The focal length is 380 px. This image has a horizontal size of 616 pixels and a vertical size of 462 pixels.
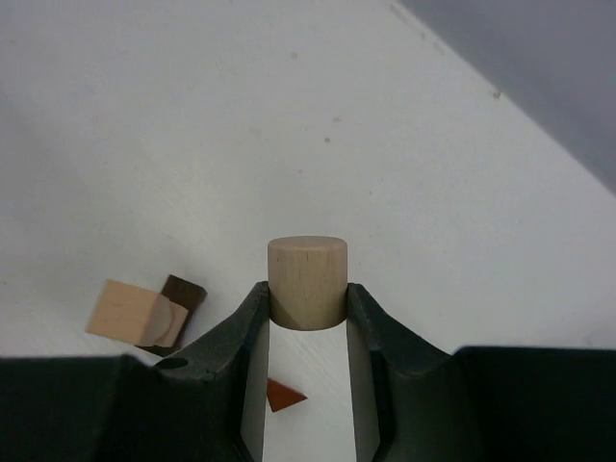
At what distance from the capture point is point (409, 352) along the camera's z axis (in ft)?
0.257

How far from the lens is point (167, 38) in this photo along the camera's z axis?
360mm

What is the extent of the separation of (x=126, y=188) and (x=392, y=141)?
24.2 centimetres

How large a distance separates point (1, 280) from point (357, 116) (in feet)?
1.071

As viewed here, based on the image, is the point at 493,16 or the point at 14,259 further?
the point at 493,16

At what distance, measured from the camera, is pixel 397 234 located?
0.338 meters

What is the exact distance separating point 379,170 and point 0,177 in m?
0.320

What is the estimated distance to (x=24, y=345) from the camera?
277 mm

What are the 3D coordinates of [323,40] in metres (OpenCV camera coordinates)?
(0.008, -0.200, 0.383)

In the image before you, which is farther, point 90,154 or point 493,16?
point 493,16

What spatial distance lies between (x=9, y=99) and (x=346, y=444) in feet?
1.331

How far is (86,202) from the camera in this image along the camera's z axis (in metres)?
0.308

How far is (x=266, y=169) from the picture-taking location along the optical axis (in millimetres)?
337

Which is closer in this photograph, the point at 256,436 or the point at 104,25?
the point at 256,436

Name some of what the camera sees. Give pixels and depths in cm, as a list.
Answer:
- pale wooden cylinder (308, 265): 12.2 cm

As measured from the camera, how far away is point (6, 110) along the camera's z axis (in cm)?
32.0

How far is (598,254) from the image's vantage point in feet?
1.181

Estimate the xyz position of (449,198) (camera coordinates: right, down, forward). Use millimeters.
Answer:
(125, -36, 354)
